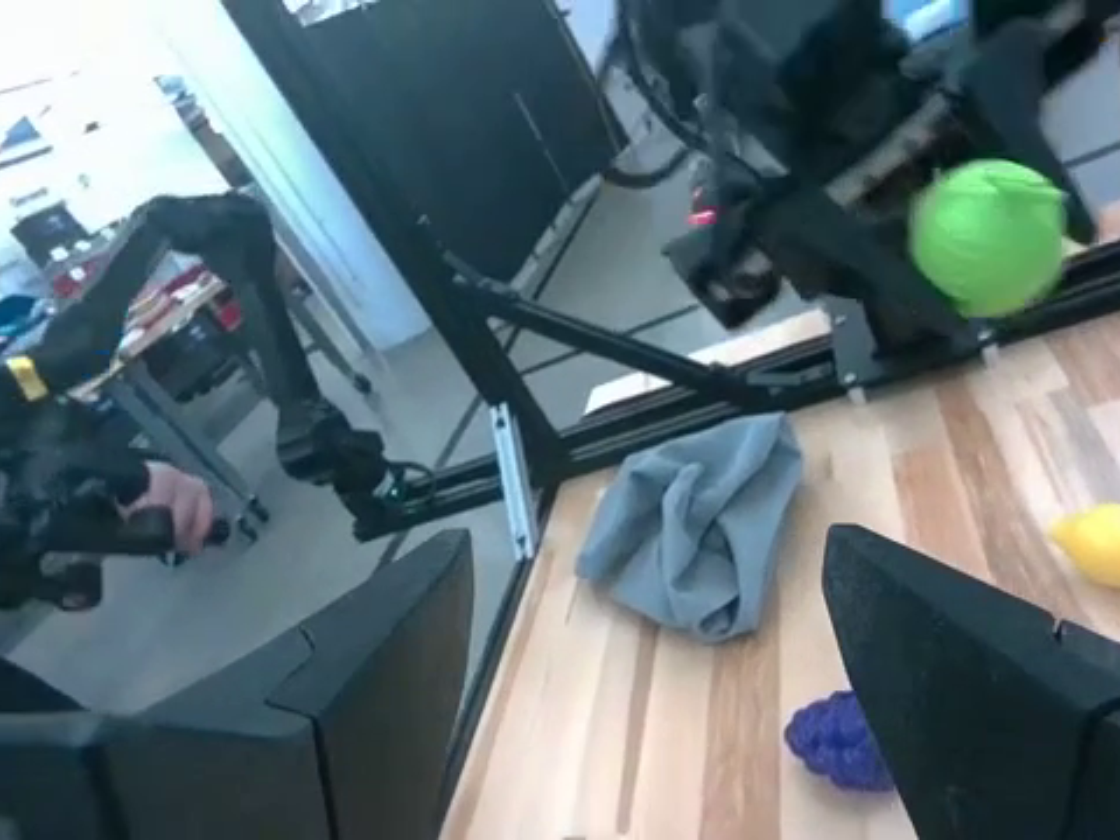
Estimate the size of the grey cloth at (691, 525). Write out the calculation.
Real span ≈ 16.4 cm
Edge pixels: (657, 622), (728, 422)
Span in the image = sqrt((728 - 657)^2 + (622 - 422)^2) = 212 px
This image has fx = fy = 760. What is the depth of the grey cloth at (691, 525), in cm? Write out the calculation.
Depth = focal length * real span / span in the image = 760 * 16.4 / 212 = 58.8 cm
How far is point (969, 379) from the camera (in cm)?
60.5
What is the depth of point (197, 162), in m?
4.451
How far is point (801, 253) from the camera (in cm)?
29.1
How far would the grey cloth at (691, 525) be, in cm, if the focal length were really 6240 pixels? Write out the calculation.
Depth = focal length * real span / span in the image = 6240 * 16.4 / 212 = 482.7 cm
